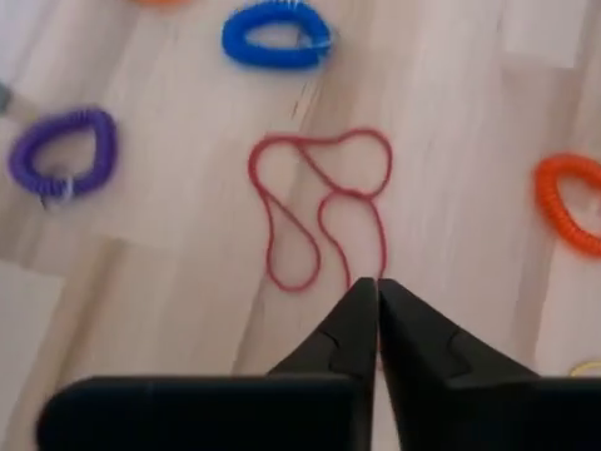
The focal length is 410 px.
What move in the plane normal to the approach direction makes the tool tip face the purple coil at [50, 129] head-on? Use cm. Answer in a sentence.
Move 16.1 cm left and 3.3 cm up to align with the purple coil at [50, 129].
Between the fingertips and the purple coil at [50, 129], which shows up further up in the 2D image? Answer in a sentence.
In the 2D image, the purple coil at [50, 129] appears further up.
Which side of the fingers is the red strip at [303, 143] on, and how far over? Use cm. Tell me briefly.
About 3.0 cm left, I think.
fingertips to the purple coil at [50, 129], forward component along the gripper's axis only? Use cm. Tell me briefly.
About 11.5 cm along the axis.
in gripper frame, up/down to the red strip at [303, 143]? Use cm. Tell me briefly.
Target offset 2.5 cm up.
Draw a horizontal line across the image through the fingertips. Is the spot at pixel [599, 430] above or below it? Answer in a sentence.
In the image, the spot at pixel [599, 430] is below the fingertips.
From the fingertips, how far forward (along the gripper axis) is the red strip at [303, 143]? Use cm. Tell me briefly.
12.0 cm along the approach axis.
